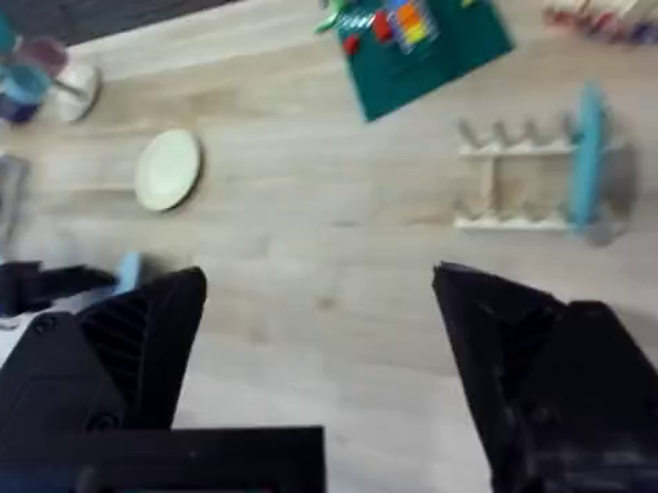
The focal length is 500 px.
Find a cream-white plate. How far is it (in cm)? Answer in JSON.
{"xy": [167, 166], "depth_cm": 67.0}
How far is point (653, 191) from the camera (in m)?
0.385
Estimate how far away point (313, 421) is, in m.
0.486
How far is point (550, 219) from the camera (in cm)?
40.4
